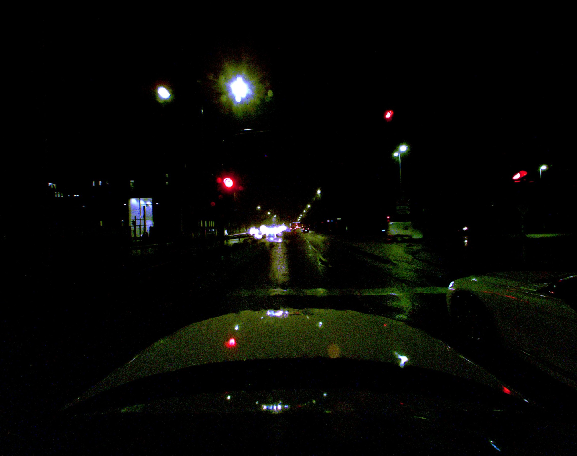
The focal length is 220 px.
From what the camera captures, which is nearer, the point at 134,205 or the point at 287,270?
the point at 287,270

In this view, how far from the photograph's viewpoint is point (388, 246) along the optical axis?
51.2 ft

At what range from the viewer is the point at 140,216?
28.2m

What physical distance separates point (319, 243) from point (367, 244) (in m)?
4.04

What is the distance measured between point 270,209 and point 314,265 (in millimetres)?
37907

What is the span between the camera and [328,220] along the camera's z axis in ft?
173

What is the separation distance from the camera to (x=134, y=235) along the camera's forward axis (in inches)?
1067

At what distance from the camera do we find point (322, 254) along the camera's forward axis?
11982mm

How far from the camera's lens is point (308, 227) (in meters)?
57.3

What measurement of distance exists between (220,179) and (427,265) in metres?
8.70

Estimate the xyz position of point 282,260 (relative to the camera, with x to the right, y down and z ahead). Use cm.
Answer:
(-45, 155, 1003)

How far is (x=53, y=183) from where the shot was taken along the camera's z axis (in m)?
2.99

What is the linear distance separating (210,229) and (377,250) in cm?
5617

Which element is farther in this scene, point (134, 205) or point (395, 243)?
point (134, 205)

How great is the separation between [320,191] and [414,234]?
4088 cm

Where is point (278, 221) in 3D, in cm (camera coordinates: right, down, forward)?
(-285, -94, 4252)

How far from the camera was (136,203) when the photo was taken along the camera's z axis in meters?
27.9

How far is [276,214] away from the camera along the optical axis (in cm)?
4210

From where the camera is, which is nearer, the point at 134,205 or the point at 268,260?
the point at 268,260

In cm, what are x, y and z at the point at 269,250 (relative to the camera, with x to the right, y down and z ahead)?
(-154, 156, 1420)

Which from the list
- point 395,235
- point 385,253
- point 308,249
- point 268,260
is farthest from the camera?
point 395,235

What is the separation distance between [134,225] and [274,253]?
23508mm

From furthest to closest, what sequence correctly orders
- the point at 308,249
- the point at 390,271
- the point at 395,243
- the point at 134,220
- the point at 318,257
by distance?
the point at 134,220 > the point at 395,243 > the point at 308,249 > the point at 318,257 > the point at 390,271
